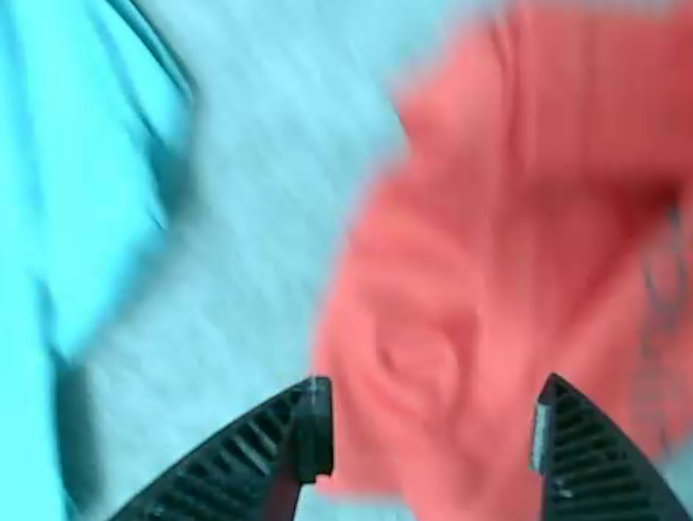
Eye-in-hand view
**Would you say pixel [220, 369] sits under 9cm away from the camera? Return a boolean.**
False

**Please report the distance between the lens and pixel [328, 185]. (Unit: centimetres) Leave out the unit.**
22.6

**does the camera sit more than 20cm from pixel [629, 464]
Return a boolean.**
False

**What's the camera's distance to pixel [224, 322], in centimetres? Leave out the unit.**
23.2

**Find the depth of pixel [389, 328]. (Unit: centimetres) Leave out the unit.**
22.1

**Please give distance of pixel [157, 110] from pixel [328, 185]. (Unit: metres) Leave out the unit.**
0.060

